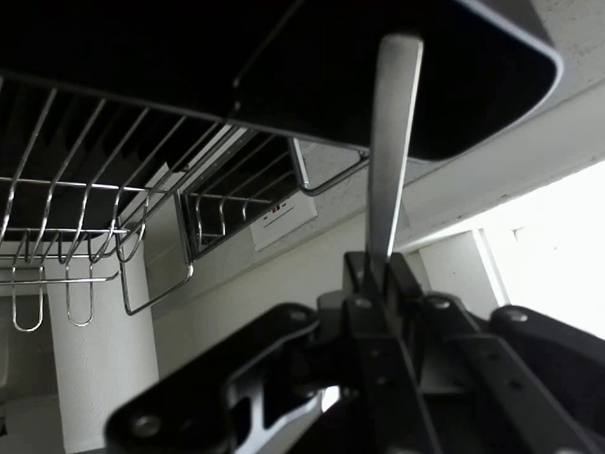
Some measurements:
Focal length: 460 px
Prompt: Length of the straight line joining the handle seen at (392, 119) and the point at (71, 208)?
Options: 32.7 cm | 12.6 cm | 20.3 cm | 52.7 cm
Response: 32.7 cm

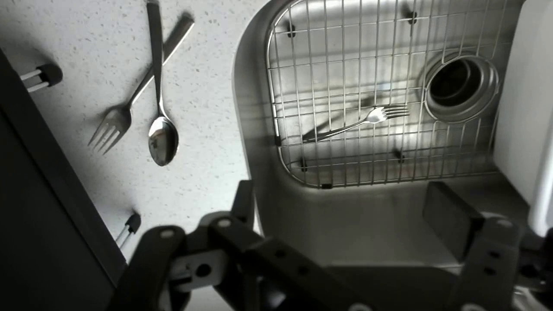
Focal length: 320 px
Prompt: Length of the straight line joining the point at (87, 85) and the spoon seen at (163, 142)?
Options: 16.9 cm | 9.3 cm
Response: 9.3 cm

